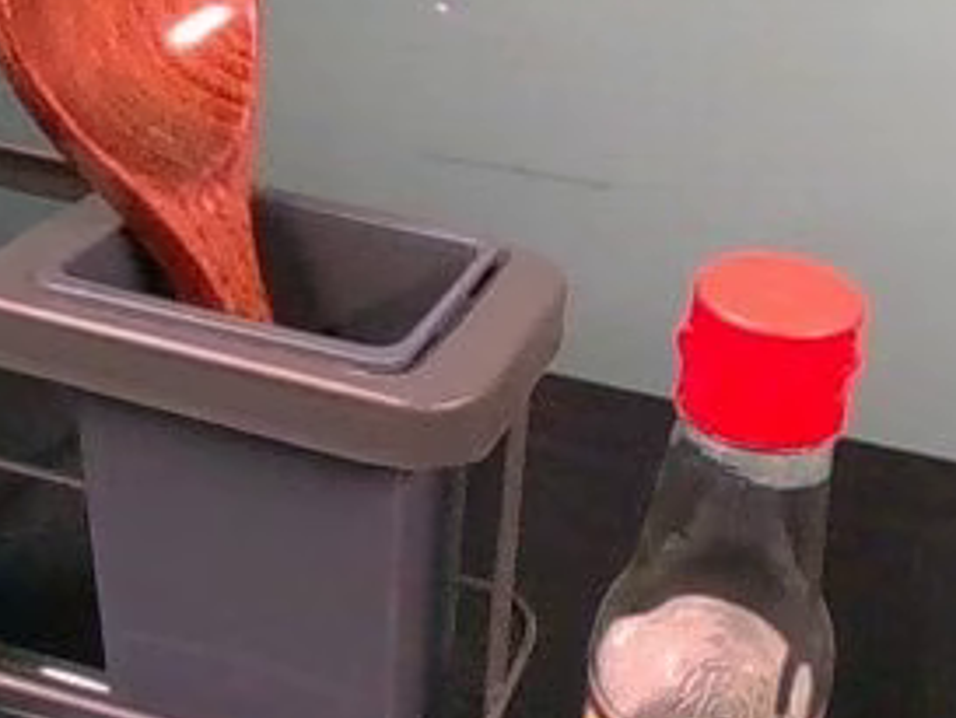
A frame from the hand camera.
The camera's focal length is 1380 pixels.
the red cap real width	1 inch
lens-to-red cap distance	8 inches
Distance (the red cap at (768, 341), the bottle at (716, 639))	2 inches
